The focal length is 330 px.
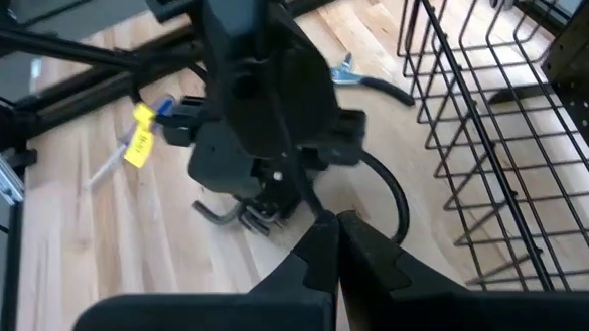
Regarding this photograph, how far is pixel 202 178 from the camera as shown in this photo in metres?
0.257

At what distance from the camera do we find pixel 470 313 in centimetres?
3.4

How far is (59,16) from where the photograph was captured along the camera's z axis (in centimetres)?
220.7

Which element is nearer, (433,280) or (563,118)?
(433,280)

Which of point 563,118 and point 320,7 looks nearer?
point 563,118

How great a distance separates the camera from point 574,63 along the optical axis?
0.300 meters

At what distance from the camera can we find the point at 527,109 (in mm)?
357

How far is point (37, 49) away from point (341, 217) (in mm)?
484

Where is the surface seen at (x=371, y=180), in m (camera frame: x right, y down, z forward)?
(0.085, 0.017, 0.360)

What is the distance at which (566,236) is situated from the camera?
290mm

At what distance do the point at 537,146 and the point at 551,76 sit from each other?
8.0 cm

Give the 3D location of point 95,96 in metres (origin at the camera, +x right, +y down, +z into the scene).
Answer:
(-0.302, -0.106, 0.503)

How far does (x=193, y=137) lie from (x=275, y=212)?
0.371 ft

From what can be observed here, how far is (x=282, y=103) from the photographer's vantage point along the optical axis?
175mm

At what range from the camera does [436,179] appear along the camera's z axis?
1.127 feet

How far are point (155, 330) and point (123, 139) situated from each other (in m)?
0.469

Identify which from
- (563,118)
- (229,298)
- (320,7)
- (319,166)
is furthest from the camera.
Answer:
(320,7)

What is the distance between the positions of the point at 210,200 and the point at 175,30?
0.313m

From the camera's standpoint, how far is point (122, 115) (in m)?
0.493

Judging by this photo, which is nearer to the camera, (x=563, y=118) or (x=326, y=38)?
(x=563, y=118)

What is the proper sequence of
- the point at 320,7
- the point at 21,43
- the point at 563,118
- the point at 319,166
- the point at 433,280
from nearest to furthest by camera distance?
the point at 433,280
the point at 319,166
the point at 563,118
the point at 21,43
the point at 320,7

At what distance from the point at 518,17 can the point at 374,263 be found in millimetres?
507

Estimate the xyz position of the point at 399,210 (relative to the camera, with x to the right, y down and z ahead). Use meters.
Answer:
(0.105, 0.045, 0.321)
